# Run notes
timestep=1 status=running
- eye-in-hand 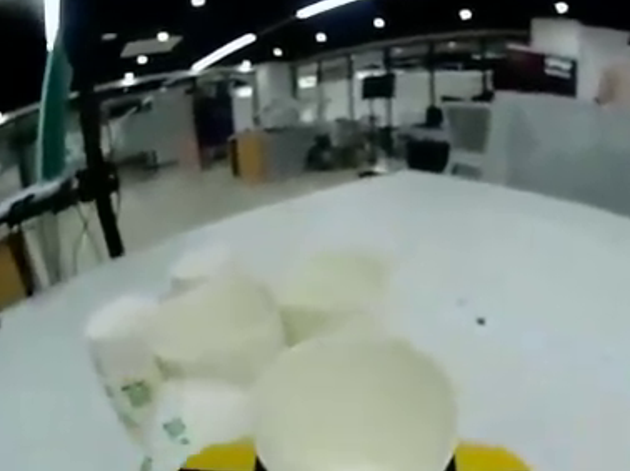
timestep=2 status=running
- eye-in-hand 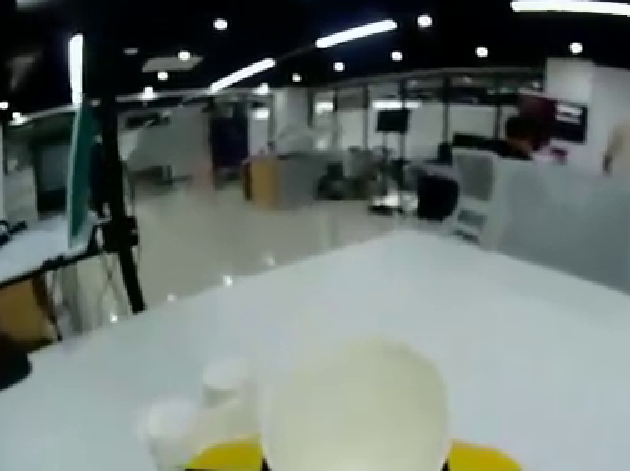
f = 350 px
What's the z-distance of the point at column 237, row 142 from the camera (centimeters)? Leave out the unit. 578.2
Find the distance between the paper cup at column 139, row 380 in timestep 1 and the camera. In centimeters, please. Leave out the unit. 16.7
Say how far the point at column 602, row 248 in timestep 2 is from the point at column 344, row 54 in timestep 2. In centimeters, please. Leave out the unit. 576.9
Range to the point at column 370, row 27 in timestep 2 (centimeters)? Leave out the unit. 375.6
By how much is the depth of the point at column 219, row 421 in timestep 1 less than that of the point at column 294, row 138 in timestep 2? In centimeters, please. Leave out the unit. 570.9
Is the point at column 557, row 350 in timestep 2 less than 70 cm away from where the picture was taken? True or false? true
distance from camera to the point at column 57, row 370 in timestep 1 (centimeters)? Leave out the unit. 25.7
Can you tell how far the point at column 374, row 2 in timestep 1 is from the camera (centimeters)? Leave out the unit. 439.9
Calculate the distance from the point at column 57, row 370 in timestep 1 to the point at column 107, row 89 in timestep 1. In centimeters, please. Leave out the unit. 644.2
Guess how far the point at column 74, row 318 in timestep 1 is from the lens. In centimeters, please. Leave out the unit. 34.9
